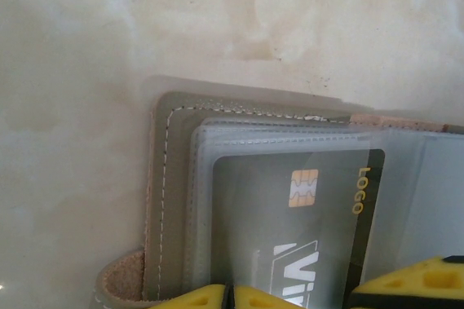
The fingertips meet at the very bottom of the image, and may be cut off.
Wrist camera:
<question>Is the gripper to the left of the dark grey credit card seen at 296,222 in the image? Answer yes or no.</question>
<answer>Yes</answer>
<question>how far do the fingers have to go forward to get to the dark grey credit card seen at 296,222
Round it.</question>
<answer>Looks like 0.01m.</answer>
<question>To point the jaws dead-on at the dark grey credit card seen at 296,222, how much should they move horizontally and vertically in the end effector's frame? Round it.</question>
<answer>Shift 0.02m to the right and 0.02m up.</answer>
